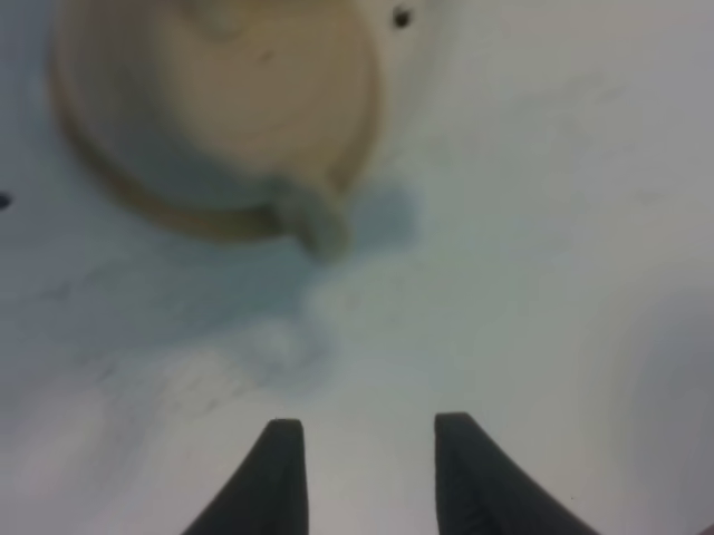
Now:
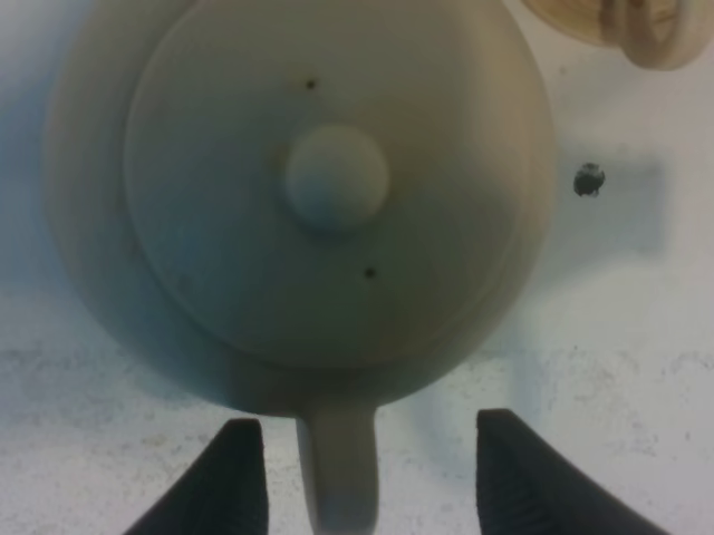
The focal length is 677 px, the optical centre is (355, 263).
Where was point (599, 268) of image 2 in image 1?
[459, 80]
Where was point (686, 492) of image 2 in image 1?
[584, 203]
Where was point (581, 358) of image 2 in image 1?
[474, 142]
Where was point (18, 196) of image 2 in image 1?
[83, 169]
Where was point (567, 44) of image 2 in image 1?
out of view
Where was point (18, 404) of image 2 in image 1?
[134, 296]
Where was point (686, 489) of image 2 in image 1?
[583, 201]
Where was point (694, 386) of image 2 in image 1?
[556, 132]
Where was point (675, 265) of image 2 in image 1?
[508, 60]
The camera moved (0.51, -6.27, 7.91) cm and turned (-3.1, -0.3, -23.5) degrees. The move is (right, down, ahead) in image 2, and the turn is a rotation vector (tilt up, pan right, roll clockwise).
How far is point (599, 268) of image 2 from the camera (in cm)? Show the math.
In image 1: (459, 80)
Lens distortion: small
Corrected for the turn = (459, 80) rotated by (3.1, 0.3, 23.5) degrees = (537, 100)
Shift in y = 100 - 268 = -168 px
Pixels from centre = 100 - 263 = -163 px
Depth = (focal length × move down - pixels from centre × move ahead) / shift = (677 × (-6.27) - (-163) × 7.91) / (-168) = (-4244.79 - (-1289.33)) / (-168) = -2955.46 / (-168) = 17.6 cm
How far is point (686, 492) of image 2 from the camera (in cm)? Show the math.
In image 1: (584, 203)
Lens distortion: small
Corrected for the turn = (584, 203) rotated by (3.1, 0.3, 23.5) degrees = (601, 264)
Shift in y = 264 - 492 = -228 px
Pixels from centre = 264 - 263 = 1 px
Depth = (focal length × move down - pixels from centre × move ahead) / shift = (677 × (-6.27) - 1 × 7.91) / (-228) = (-4244.79 - 7.91) / (-228) = -4252.7 / (-228) = 18.7 cm
